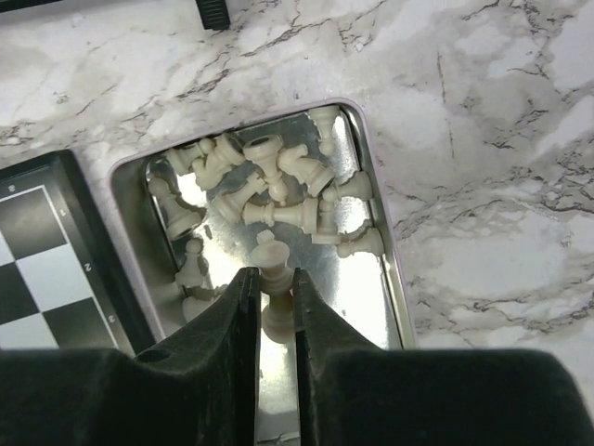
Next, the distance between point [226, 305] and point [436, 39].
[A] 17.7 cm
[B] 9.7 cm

[A]

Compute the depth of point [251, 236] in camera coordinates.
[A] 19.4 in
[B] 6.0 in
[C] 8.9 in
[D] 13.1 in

[C]

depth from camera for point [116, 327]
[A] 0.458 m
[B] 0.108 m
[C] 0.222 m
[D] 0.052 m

[C]

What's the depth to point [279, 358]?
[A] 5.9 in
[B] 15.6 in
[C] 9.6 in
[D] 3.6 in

[C]

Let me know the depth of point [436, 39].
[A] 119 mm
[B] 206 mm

[B]

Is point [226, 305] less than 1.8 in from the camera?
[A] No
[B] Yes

[A]

